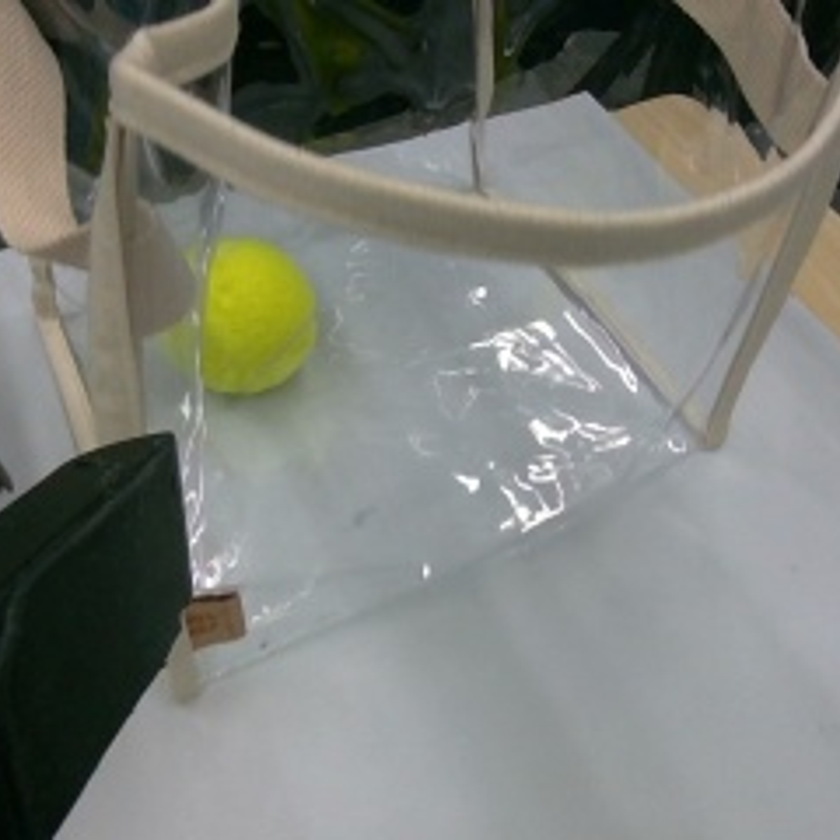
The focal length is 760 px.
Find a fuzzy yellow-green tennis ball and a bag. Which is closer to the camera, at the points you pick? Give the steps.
Fuzzy yellow-green tennis ball: pixel (260, 292), depth ≈ 32.4 cm
Bag: pixel (533, 183), depth ≈ 44.4 cm
Compare the depths: 32.4 < 44.4
Closer: fuzzy yellow-green tennis ball
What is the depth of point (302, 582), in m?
0.297
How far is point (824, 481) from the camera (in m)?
0.338
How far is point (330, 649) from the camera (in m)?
0.283
